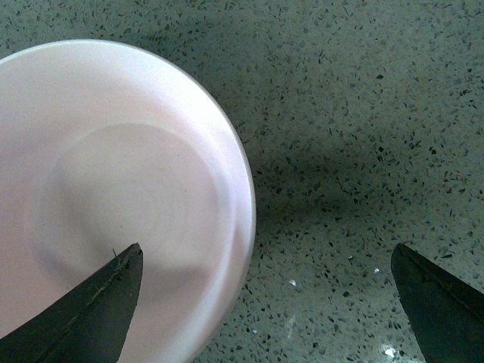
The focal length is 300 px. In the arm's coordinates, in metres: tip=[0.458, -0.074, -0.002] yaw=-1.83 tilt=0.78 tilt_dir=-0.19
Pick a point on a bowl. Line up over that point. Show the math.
Bowl: at (113, 189)
Spot straight below the gripper: (264, 255)
Offset right in the image ≈ -0.069 m
Offset up in the image ≈ 0.027 m
Image right, in the arm's axes = (cos(yaw), sin(yaw)) = (cos(-1.83), sin(-1.83)) = (-0.256, -0.967)
Image up, in the arm's axes = (-sin(yaw), cos(yaw)) = (0.967, -0.256)
Move = offset right * image right + offset up * image up = -0.069 * (-0.256, -0.967) + 0.027 * (0.967, -0.256) = (0.044, 0.060) m
Goal = tip + move = (0.458, -0.074) + (0.044, 0.060) = (0.502, -0.014) m
Distance to move = sqrt(0.044^2 + 0.060^2) = 0.074 m
Lined up before the move (within 0.02 m)? 0.074 >= 0.02, so no
